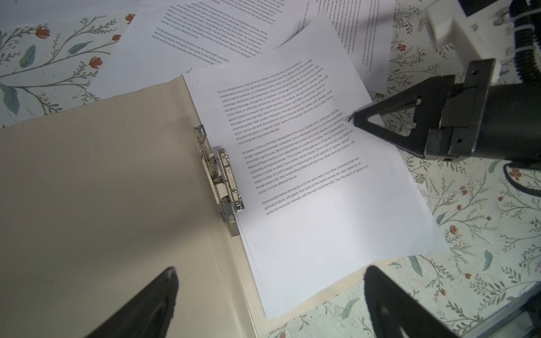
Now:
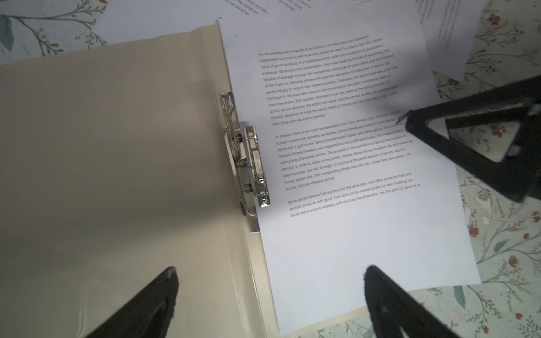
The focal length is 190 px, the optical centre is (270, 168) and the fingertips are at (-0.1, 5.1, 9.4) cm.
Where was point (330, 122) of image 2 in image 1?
[284, 133]
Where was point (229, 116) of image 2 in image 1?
[203, 143]
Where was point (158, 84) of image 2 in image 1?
[143, 126]
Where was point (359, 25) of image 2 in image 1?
[294, 57]
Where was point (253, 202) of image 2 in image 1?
[231, 210]
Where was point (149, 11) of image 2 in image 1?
[133, 70]
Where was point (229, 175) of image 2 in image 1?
[209, 191]
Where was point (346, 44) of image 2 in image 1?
[285, 72]
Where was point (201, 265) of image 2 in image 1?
[192, 273]
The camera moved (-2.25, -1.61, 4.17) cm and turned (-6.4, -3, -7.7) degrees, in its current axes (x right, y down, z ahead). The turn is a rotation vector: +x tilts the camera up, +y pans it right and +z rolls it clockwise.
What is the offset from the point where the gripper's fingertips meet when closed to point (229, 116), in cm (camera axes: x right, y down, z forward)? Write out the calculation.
Match in image 1: (203, 143)
Lens distortion: small, but non-square pixels can throw off triangulation
Depth by eye ≈ 19.6 cm
Right of the camera ≈ -4.2 cm
Down from the camera ≈ -5.1 cm
From the fingertips = (right, down, depth) - fingertips = (-4.2, -5.1, 19.6) - (-0.1, 5.1, 9.4) = (-4.1, -10.2, 10.2) cm
Between the fingers? no
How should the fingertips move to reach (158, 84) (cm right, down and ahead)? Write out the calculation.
Match in image 1: (143, 126)
Lens distortion: small
Corrected for the turn = (143, 126) rotated by (6.4, 3, 7.7) degrees = (161, 89)
Shift in y = 89 - 84 = 5 px, too small to triangulate
Depth by eye ≈ 19.3 cm
Right of the camera ≈ -11.4 cm
Down from the camera ≈ -8.1 cm
From the fingertips = (right, down, depth) - fingertips = (-11.4, -8.1, 19.3) - (-0.1, 5.1, 9.4) = (-11.3, -13.2, 9.9) cm
Between the fingers? no
